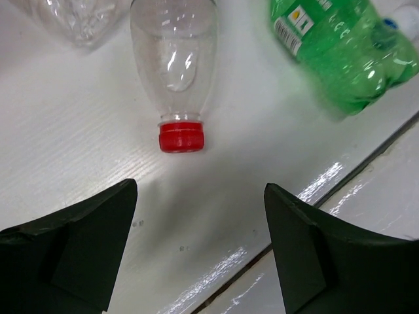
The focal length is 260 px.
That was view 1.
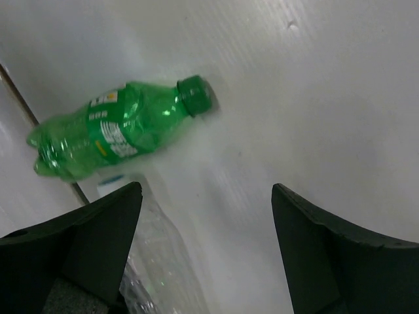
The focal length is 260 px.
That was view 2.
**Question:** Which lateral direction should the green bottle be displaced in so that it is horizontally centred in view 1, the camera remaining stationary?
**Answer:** left

